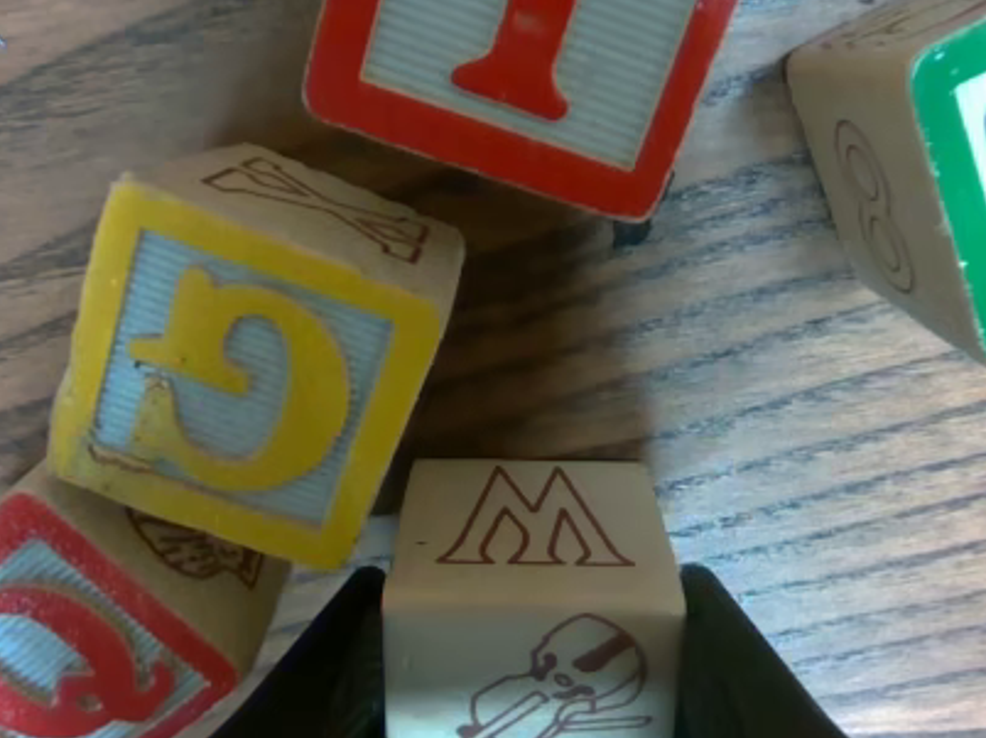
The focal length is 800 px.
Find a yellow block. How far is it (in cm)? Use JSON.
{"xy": [268, 288], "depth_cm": 6.7}
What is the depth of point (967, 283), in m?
0.066
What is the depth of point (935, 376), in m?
0.102
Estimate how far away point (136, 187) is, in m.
0.064
